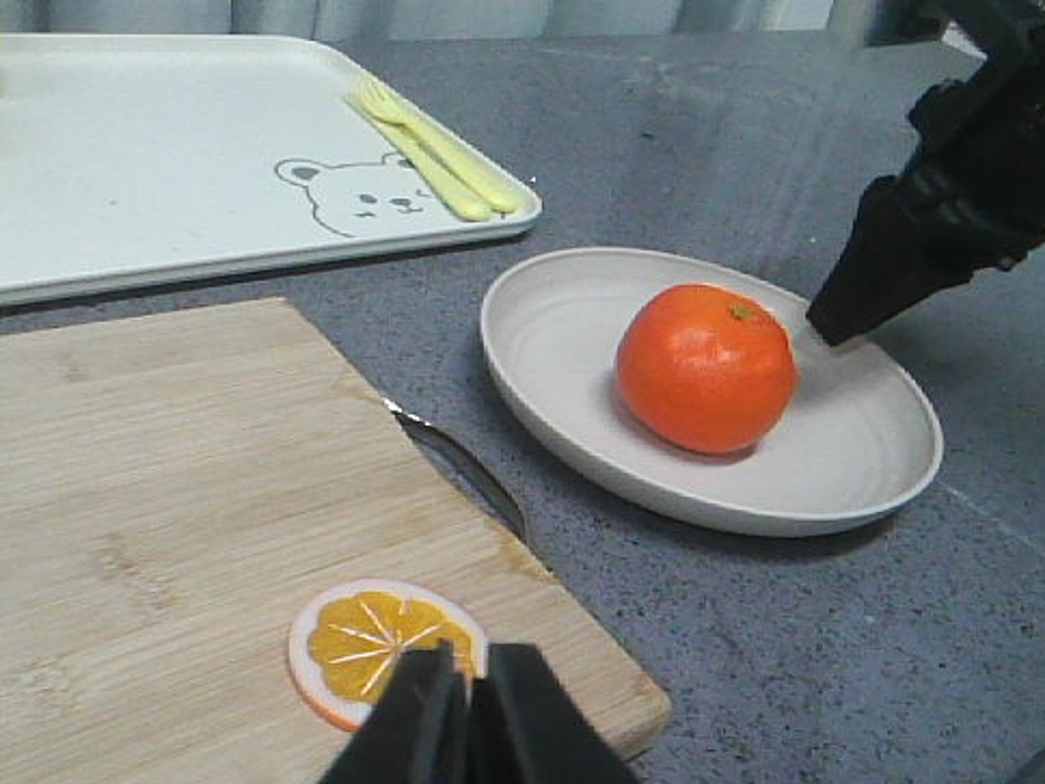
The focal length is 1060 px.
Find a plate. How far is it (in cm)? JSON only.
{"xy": [851, 452], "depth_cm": 46.0}
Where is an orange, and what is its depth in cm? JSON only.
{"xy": [704, 357], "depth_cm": 40.5}
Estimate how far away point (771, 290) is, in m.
0.52
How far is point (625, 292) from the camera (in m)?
0.52
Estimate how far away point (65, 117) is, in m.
0.56
